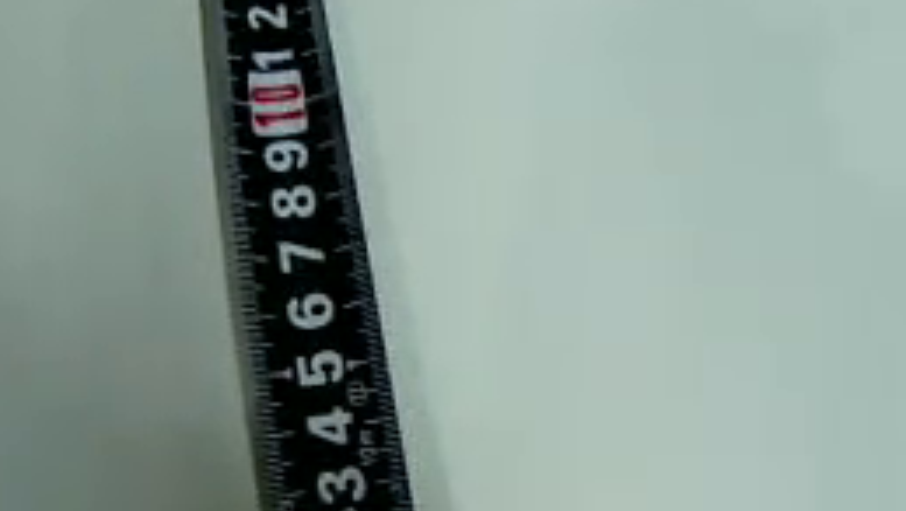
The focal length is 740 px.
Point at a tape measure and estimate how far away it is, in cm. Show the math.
Pixel: (316, 372)
Edges: (226, 207), (353, 184)
Apparent size = √((353 - 226)² + (207 - 184)²) = 129 px
Physical size ≈ 2.3 cm
Distance = focal length · physical size / apparent size = 740 · 2.3 / 129 = 13.2 cm
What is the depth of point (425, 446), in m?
0.13
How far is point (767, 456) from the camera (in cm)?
12.8
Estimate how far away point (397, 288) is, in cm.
13.8
